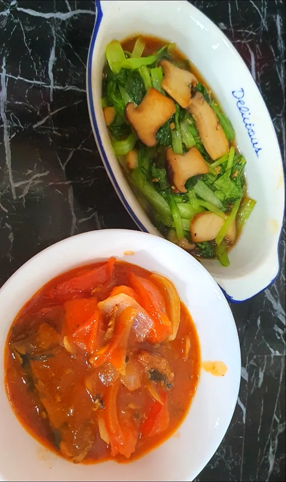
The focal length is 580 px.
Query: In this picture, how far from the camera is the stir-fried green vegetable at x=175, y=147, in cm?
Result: I'd say 44.4 cm.
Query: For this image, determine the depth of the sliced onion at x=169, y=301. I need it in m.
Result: Roughly 0.391 m from the viewpoint.
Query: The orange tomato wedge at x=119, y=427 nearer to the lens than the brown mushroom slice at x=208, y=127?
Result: Yep
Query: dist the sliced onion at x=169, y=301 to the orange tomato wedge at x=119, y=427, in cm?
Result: I get 8.8 cm.
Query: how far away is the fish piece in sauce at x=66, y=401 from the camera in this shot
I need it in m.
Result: That's 0.371 m.
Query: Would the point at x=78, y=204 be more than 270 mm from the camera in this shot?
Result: Yep
